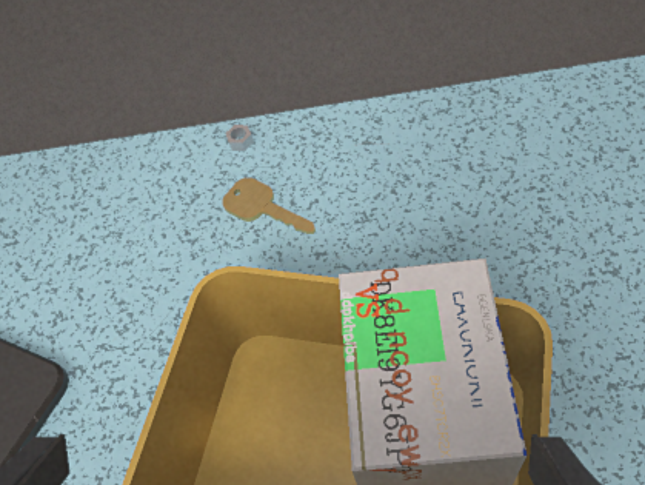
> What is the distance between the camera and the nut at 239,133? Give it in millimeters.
364
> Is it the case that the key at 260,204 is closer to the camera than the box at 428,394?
no
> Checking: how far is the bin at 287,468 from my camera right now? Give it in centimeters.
25.5
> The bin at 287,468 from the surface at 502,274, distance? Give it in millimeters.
130
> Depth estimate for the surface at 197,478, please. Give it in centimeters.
25.8
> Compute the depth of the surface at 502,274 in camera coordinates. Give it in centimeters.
29.5
